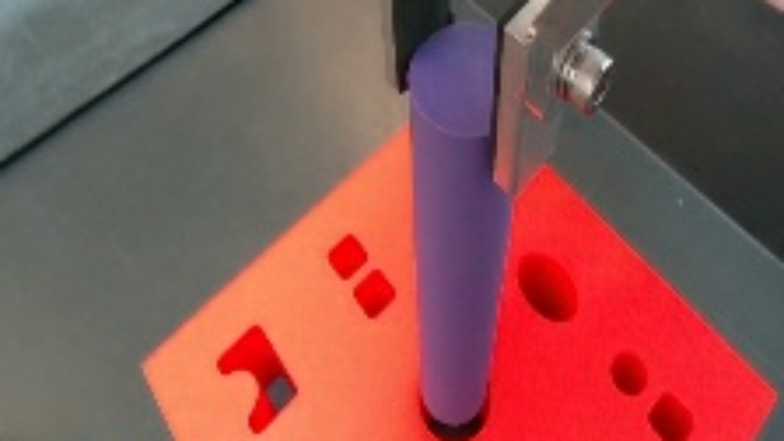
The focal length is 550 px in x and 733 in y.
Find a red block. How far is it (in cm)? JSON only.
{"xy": [617, 425], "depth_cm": 26.1}
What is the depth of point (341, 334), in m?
0.287
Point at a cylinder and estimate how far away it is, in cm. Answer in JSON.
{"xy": [463, 218], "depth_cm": 16.0}
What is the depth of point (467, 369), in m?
0.218
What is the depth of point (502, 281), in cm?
19.6
